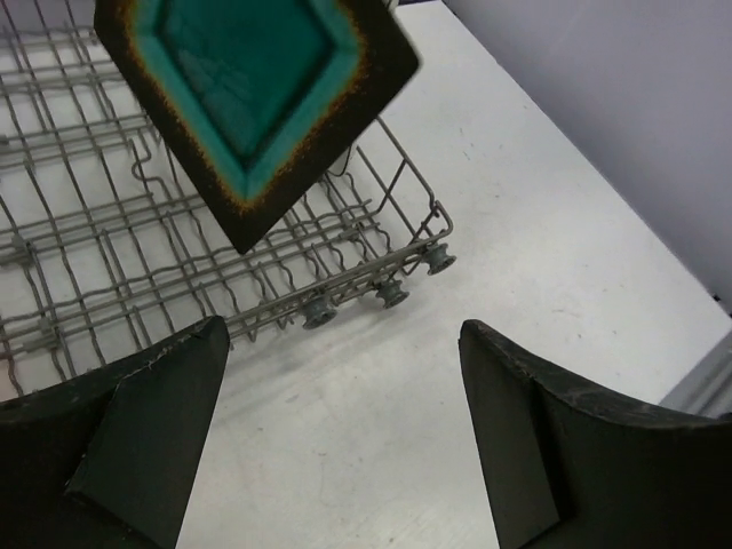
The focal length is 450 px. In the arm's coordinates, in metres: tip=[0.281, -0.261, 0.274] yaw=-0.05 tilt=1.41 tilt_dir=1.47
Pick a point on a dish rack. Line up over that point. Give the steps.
Dish rack: pixel (116, 256)
Going straight down, the gripper lands at: (259, 448)
Offset right in the picture ~ -0.146 m
Offset up in the picture ~ 0.154 m
Picture right, in the arm's axes = (cos(yaw), sin(yaw)) = (cos(-0.05), sin(-0.05)) = (0.999, -0.050)
Picture up, in the arm's axes = (-sin(yaw), cos(yaw)) = (0.050, 0.999)
Move = offset right * picture right + offset up * picture up = -0.146 * (0.999, -0.050) + 0.154 * (0.050, 0.999) = (-0.138, 0.161) m
Target = tip + move = (0.281, -0.261) + (-0.138, 0.161) = (0.143, -0.100) m
Distance to move = sqrt((-0.138)**2 + 0.161**2) = 0.212 m
Lined up before moving (within 0.02 m)? 0.212 >= 0.02, so no
